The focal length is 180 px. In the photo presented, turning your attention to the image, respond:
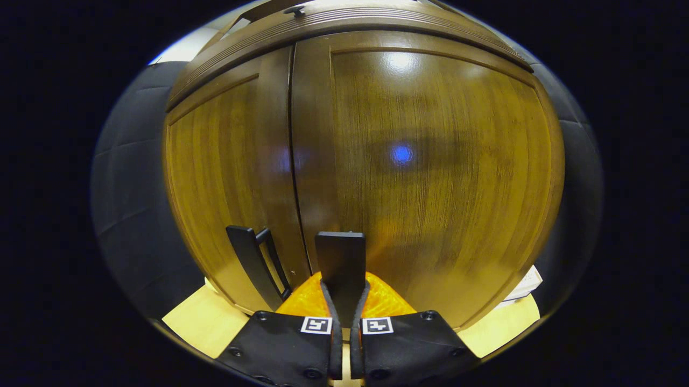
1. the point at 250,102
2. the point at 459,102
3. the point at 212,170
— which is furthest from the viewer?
the point at 212,170

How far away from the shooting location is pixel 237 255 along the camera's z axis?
0.413 ft

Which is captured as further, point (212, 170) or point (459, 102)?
point (212, 170)

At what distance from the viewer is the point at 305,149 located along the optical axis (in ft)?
0.41

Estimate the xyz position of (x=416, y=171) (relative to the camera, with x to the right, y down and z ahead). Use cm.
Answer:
(5.3, -2.2, 11.9)

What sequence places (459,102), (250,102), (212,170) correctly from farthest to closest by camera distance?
(212,170), (250,102), (459,102)

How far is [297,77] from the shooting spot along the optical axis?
0.10m

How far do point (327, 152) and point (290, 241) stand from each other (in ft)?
0.34

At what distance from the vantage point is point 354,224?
0.465 feet

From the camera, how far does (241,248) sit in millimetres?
122

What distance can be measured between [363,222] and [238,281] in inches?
9.96

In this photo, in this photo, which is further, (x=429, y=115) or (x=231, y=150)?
(x=231, y=150)

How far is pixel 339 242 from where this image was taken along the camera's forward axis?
0.341ft

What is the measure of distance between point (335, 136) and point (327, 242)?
0.08 meters

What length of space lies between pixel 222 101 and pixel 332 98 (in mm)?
120

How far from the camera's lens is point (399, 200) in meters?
0.13

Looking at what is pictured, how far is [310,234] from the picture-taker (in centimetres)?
15.1

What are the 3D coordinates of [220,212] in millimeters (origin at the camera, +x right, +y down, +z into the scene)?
(-145, 19, 162)

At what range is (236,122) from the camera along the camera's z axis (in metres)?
0.12

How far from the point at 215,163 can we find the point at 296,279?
0.18 metres

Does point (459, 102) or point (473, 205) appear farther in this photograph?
point (473, 205)

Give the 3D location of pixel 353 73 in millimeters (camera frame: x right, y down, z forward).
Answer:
(6, -106, 98)

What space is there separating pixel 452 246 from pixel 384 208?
0.276 ft
